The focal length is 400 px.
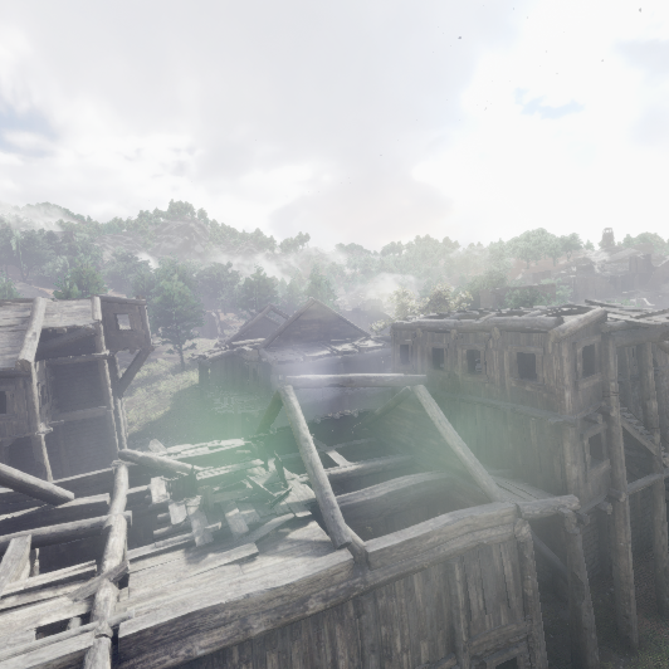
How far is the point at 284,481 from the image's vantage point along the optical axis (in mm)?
11815

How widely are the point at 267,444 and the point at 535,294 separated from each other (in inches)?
1109

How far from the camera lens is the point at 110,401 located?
68.8 feet

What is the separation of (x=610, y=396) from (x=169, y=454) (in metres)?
15.8

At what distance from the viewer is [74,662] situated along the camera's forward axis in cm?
654

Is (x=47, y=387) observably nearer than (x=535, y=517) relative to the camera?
No

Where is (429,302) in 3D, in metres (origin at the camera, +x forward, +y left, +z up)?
(32.60, -7.85, 2.57)

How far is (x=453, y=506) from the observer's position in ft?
41.1

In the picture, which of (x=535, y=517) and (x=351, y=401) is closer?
(x=535, y=517)

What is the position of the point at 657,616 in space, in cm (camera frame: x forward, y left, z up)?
(1377, -1136, -994)

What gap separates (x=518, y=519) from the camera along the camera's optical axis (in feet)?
33.4

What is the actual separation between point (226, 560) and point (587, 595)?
10.1m

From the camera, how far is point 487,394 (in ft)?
47.8

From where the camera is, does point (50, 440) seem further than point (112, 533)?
Yes

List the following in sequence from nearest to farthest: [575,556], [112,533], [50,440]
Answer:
[112,533] < [575,556] < [50,440]

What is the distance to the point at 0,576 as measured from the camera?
8.86 m

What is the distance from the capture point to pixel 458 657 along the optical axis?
944 cm

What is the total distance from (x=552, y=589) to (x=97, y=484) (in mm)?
17219

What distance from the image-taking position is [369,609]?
8524 mm

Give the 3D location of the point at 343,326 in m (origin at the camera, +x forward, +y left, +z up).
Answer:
(29.24, -0.76, 0.55)

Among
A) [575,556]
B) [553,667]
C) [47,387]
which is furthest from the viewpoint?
[47,387]

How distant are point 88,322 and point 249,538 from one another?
15.8 metres

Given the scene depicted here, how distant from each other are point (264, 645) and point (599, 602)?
1354 centimetres
